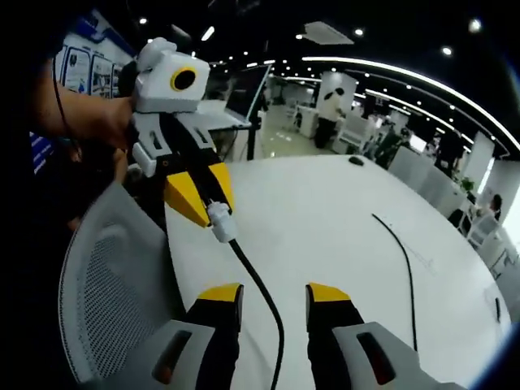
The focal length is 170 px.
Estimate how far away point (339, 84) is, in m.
4.478
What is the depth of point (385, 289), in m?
0.276
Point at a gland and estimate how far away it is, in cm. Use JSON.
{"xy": [220, 222], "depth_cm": 12.4}
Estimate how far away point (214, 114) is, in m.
0.709
